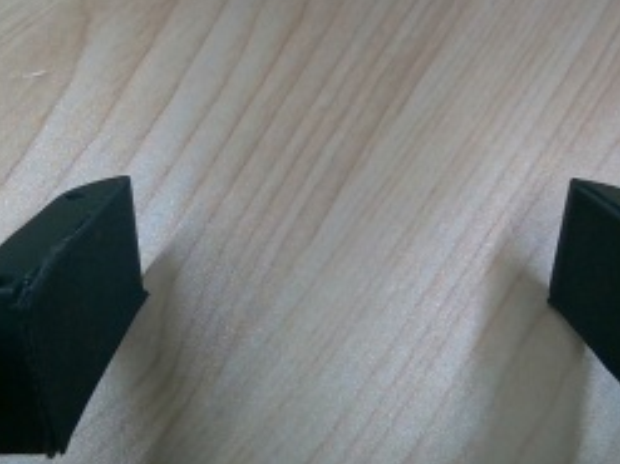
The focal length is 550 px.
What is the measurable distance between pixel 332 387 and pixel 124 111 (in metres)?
0.074

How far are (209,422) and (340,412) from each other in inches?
0.87

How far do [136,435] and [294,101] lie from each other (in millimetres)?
74

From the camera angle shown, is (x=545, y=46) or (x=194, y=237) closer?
(x=194, y=237)

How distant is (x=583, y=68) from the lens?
12.5 centimetres

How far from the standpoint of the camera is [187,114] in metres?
0.119

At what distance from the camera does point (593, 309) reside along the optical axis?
82 mm

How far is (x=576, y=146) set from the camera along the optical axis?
117mm

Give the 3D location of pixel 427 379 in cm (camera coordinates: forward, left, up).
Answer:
(9.7, -2.1, -2.6)

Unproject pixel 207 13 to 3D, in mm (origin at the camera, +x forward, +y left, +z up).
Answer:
(130, 25, 53)

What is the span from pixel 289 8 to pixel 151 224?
0.064m

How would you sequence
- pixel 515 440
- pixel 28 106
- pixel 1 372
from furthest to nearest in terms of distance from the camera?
pixel 28 106 → pixel 515 440 → pixel 1 372

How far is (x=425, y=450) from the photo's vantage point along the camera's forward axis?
9.2 centimetres

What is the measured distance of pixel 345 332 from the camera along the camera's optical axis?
0.100 m

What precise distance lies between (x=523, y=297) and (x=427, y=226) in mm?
22

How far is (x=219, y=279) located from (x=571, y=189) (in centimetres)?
6.3

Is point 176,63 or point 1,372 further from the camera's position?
point 176,63

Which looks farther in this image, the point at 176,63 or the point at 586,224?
the point at 176,63

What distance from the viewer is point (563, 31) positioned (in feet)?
0.426

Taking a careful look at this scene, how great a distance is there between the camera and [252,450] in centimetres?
9.2

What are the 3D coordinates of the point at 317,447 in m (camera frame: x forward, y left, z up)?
(0.092, -0.001, -0.036)

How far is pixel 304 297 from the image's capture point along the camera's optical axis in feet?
0.336

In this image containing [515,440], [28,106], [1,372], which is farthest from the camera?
[28,106]
